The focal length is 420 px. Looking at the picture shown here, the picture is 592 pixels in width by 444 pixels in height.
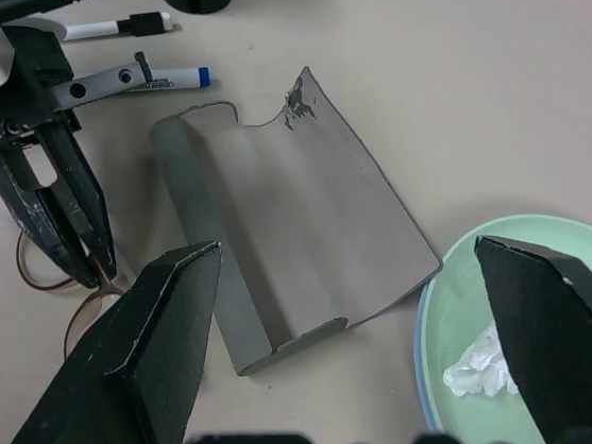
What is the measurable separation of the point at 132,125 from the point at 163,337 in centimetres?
22.3

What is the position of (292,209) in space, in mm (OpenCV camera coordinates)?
(-1, -7, 245)

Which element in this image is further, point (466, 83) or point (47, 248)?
point (466, 83)

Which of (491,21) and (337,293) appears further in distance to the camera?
(491,21)

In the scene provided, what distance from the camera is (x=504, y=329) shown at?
3.55 inches

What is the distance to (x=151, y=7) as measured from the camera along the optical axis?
12.74 inches

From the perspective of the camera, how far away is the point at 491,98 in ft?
1.097

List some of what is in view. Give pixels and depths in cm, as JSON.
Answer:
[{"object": "crumpled white wrapper", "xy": [481, 363], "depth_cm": 20.1}]

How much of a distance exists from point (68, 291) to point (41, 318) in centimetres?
1.6

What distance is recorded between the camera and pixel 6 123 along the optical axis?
0.166 meters

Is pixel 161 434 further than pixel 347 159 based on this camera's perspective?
No

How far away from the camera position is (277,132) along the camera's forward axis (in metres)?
0.273

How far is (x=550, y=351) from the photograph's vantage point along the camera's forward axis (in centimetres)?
7.5

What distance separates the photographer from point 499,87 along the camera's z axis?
1.125 feet

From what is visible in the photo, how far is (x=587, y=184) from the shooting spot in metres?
0.306

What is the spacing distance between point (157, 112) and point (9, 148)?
0.108 metres

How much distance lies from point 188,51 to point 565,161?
29.9cm

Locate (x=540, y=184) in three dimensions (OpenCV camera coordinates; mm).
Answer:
(177, -27, 297)
